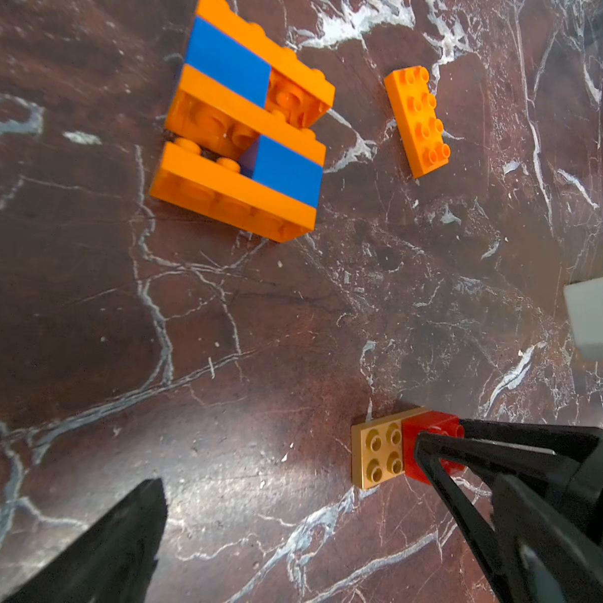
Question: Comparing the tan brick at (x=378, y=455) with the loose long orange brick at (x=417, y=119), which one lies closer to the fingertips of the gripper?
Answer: The tan brick.

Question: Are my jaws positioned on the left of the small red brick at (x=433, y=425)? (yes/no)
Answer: Yes.

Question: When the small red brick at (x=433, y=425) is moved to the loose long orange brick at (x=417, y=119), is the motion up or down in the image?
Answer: Up.

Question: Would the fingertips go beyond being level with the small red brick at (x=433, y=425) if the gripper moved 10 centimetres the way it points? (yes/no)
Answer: Yes.

